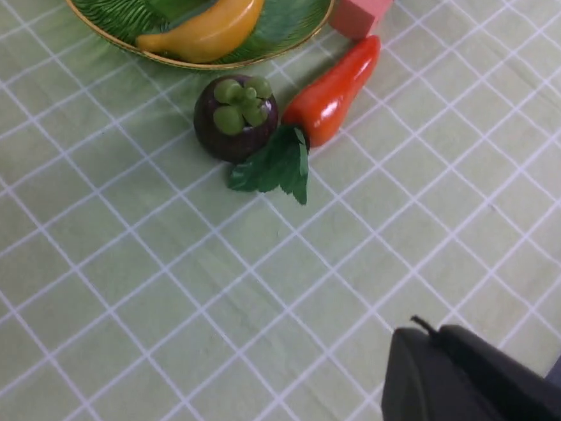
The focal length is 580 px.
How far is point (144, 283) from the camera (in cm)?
40.9
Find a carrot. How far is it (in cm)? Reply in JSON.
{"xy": [273, 169], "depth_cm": 43.8}
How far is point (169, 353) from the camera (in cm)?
38.9
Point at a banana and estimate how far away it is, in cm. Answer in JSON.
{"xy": [210, 35], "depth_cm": 45.5}
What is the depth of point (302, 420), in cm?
38.0
